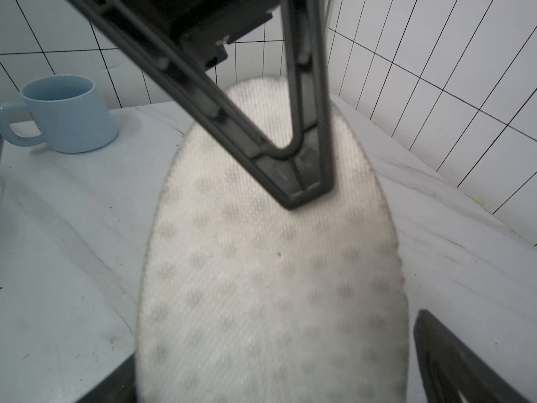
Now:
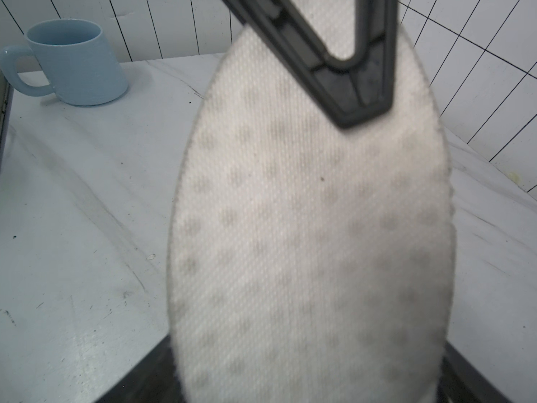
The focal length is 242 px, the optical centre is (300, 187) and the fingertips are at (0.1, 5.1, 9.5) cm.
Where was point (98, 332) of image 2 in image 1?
[84, 381]
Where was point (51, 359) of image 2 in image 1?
out of view
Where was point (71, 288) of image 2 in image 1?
[57, 338]
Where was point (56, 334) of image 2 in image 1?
[40, 387]
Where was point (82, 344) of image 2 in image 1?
[67, 394]
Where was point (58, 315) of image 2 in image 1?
[43, 367]
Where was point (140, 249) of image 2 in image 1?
[127, 292]
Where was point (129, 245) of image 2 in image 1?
[117, 289]
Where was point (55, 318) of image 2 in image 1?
[39, 370]
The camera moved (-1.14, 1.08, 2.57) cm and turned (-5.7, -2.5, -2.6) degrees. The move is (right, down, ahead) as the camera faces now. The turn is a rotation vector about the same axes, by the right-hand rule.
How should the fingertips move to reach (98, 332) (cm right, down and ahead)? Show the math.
In image 1: (84, 381)
Lens distortion: small
Corrected for the turn = (84, 381) rotated by (5.7, 2.5, 2.6) degrees = (108, 330)
Parallax in x = 108 − 98 = 10 px
Pixels from centre = 108 − 300 = -192 px
Depth = (focal length × move right − pixels from centre × move ahead) / parallax = (242 × (-1.14) − (-192) × 2.57) / 10 = (-275.88 − (-493.44)) / 10 = 217.56 / 10 = 21.8 cm
Right of the camera ≈ -18.3 cm
Down from the camera ≈ 12.2 cm
Offset = (right, down, depth) − fingertips = (-18.3, 12.2, 21.8) − (0.1, 5.1, 9.5) = (-18.4, 7.1, 12.3) cm
If I closed now, would that point be between the fingertips? no
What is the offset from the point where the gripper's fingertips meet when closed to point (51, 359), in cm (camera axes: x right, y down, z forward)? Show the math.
In image 1: out of view, so can't triangulate
Estimated depth ≈ 19.9 cm
Right of the camera ≈ -20.6 cm
Down from the camera ≈ 13.2 cm
Offset = (right, down, depth) − fingertips = (-20.6, 13.2, 19.9) − (0.1, 5.1, 9.5) = (-20.7, 8.1, 10.4) cm
If I closed now, would that point be between the fingertips? no
